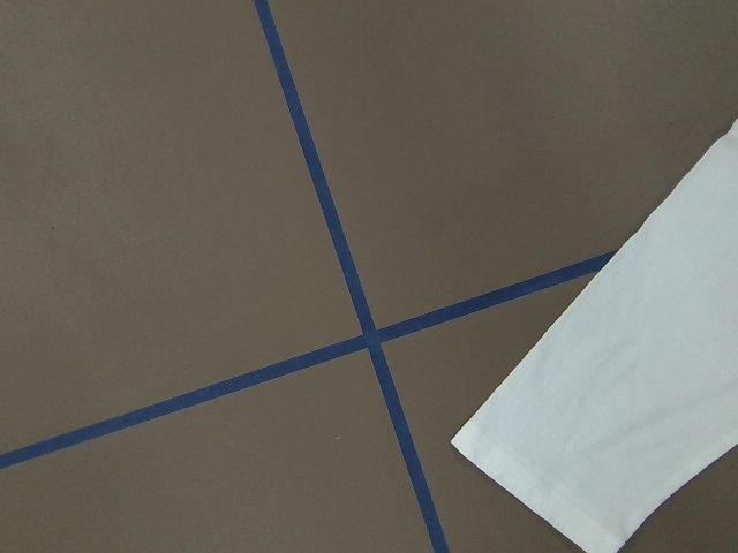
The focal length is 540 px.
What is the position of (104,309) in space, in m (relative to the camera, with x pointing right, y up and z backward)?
(-0.199, -0.022, -0.402)

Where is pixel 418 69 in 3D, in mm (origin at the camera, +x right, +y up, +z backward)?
(36, 158, -403)

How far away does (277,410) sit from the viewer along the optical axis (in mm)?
387

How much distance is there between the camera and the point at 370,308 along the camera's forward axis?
0.390 meters

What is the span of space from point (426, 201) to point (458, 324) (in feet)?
0.306

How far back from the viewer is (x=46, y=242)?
409 mm

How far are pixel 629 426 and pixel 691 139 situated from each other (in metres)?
0.210

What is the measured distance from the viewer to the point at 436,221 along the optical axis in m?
0.392

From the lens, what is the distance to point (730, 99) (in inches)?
15.23

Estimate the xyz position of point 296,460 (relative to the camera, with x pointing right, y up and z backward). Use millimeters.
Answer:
(-52, -129, -383)

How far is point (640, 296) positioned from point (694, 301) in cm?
3.7

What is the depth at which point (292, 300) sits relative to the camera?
394 millimetres

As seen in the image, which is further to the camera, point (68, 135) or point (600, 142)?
point (68, 135)

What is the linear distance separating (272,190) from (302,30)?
12.7 cm

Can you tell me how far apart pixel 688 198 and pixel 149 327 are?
403mm

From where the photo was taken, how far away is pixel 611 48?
1.298 feet

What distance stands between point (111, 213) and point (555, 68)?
1.151 feet

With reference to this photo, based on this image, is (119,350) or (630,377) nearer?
(630,377)

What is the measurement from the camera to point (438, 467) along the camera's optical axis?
0.377 m

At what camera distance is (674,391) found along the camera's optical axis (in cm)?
37.0
